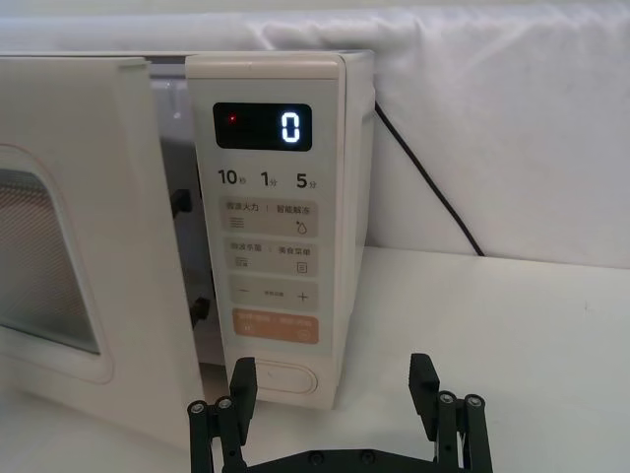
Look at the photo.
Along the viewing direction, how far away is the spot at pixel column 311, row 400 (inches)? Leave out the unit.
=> 11.3
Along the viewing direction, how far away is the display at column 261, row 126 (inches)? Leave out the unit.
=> 7.9
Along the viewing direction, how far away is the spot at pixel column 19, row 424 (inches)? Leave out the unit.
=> 11.6
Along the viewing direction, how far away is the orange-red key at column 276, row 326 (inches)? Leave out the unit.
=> 10.2
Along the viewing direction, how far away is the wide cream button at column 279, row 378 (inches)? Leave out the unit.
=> 11.0
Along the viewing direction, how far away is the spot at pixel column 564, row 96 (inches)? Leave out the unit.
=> 16.3
